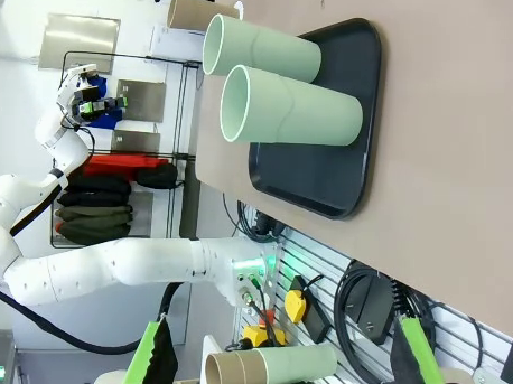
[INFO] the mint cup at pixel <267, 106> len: 6.8 inches
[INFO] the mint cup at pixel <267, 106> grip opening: 2.8 inches
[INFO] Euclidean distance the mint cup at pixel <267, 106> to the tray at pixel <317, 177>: 7.4 inches
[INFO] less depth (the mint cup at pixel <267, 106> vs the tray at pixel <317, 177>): the mint cup
